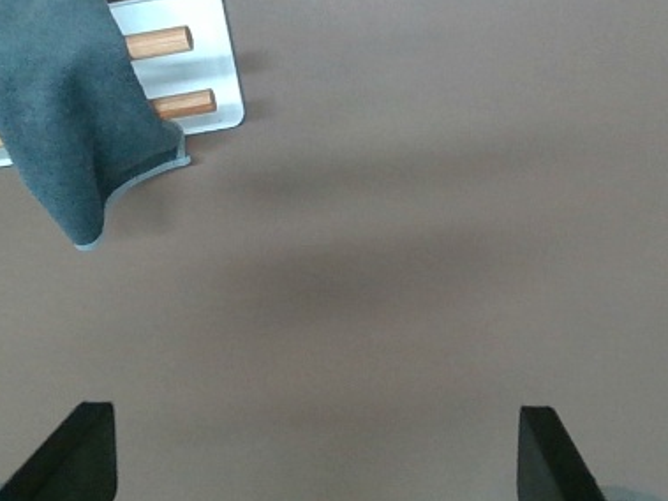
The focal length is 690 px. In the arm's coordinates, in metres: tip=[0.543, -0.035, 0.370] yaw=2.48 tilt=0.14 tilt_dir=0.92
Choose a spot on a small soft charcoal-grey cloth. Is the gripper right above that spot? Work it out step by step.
Small soft charcoal-grey cloth: at (50, 71)
Where the gripper would land: (348, 130)
Offset right in the picture ≈ -0.161 m
Offset up in the picture ≈ 0.065 m
Picture right, in the arm's axes = (cos(yaw), sin(yaw)) = (cos(2.48), sin(2.48)) = (-0.789, 0.614)
Picture up, in the arm's axes = (-sin(yaw), cos(yaw)) = (-0.614, -0.789)
Move = offset right · picture right + offset up · picture up = -0.161 · (-0.789, 0.614) + 0.065 · (-0.614, -0.789) = (0.087, -0.150) m
Goal = tip + move = (0.543, -0.035) + (0.087, -0.150) = (0.630, -0.185) m
Distance to move = √(0.087² + (-0.150)²) = 0.173 m
Lined up (within 0.02 m)? 0.173 ≥ 0.02, so no
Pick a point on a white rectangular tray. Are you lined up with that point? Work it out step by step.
White rectangular tray: at (207, 67)
Where the gripper would land: (348, 130)
Offset right in the picture ≈ -0.106 m
Offset up in the picture ≈ 0.052 m
Picture right, in the arm's axes = (cos(yaw), sin(yaw)) = (cos(2.48), sin(2.48)) = (-0.789, 0.614)
Picture up, in the arm's axes = (-sin(yaw), cos(yaw)) = (-0.614, -0.789)
Move = offset right · picture right + offset up · picture up = -0.106 · (-0.789, 0.614) + 0.052 · (-0.614, -0.789) = (0.052, -0.106) m
Goal = tip + move = (0.543, -0.035) + (0.052, -0.106) = (0.595, -0.141) m
Distance to move = √(0.052² + (-0.106)²) = 0.118 m
Lined up (within 0.02 m)? 0.118 ≥ 0.02, so no
